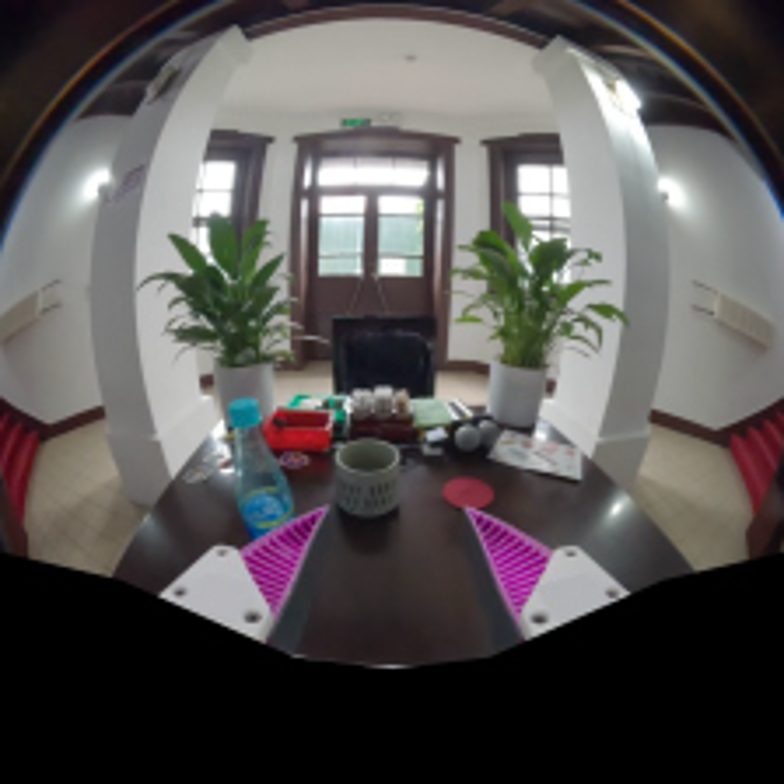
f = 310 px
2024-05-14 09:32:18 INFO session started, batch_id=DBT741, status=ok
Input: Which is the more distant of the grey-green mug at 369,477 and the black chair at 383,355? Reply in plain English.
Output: Of the grey-green mug at 369,477 and the black chair at 383,355, the one with the larger depth is the black chair.
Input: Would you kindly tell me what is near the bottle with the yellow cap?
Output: The bottle's cap is actually blue, and a patterned cup stands near it on the table.
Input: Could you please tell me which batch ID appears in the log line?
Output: The batch ID in the log line is DBT741.
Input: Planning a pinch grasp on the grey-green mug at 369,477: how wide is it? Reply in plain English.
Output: Measured across, the grey-green mug at 369,477 comes to 8.5 cm.
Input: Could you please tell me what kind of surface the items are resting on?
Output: They are resting on a dark, glossy tabletop.
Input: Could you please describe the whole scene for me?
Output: A dark table holds a bottle, a patterned cup, a red disc and an assortment of small items, with the gripper's magenta fingers reaching in from the front. Two leafy plants in white pots stand on either side, and a black chair is behind the table. Beyond it are white walls and pillars, tall windows and a dark-framed double door.
